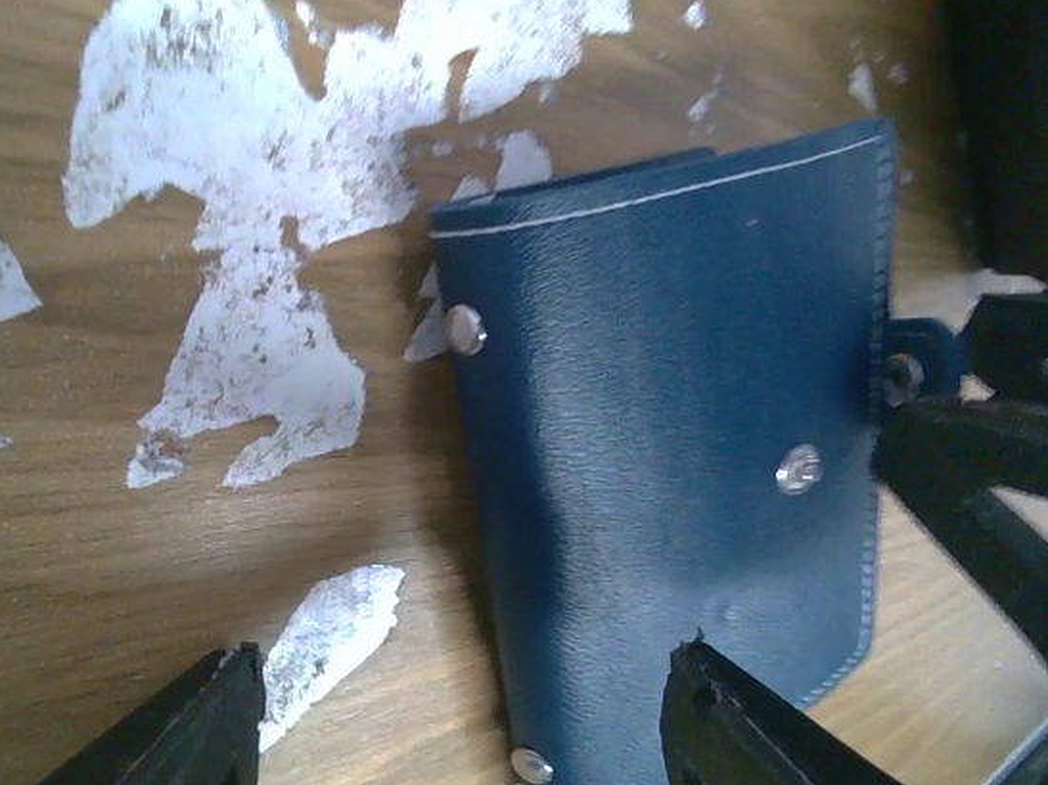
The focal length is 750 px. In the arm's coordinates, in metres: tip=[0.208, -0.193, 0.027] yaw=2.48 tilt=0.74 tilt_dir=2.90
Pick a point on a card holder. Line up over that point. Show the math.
Card holder: at (669, 454)
Going straight down, the gripper lands at: (374, 641)
Offset right in the picture ≈ 0.035 m
Offset up in the picture ≈ 0.026 m
Picture right, in the arm's axes = (cos(yaw), sin(yaw)) = (cos(2.48), sin(2.48)) = (-0.789, 0.614)
Picture up, in the arm's axes = (-sin(yaw), cos(yaw)) = (-0.614, -0.789)
Move = offset right · picture right + offset up · picture up = 0.035 · (-0.789, 0.614) + 0.026 · (-0.614, -0.789) = (-0.044, 0.001) m
Target = tip + move = (0.208, -0.193) + (-0.044, 0.001) = (0.164, -0.192) m
Length of the move = √((-0.044)² + 0.001²) = 0.044 m
Lined up before moving (within 0.02 m)? 0.044 ≥ 0.02, so no
